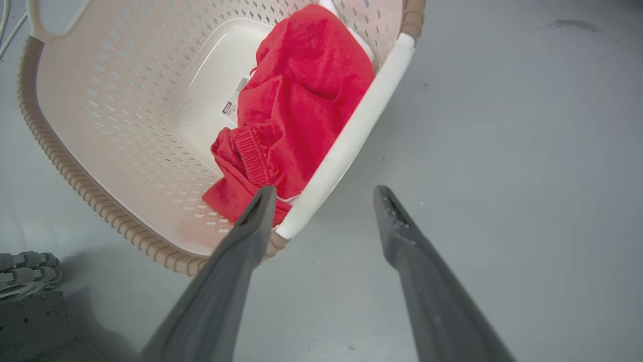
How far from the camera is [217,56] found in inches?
13.37

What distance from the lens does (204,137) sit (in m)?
0.322

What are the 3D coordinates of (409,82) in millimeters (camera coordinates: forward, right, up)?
(275, 100, 108)

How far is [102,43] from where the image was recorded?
27.1cm

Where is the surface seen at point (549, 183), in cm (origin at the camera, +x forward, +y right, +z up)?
(23.6, 22.6, -0.5)

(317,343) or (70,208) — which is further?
(70,208)

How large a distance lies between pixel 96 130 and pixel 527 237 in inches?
17.60

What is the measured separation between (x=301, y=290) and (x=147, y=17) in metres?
0.374

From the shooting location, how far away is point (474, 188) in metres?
0.251

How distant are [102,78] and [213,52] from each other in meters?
0.136

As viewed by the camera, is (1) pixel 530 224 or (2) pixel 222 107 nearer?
(1) pixel 530 224

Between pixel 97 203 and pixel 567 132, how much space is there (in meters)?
0.408

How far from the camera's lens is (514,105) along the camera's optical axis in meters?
0.249

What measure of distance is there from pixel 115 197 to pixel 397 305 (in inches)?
10.52

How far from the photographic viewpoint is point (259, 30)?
31.8cm

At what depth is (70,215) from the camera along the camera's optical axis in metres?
0.365

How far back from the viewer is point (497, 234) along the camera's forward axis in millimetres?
242

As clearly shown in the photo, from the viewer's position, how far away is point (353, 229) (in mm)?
271

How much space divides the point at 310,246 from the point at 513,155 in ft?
0.760

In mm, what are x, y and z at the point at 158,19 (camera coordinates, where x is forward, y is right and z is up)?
(303, -201, 201)
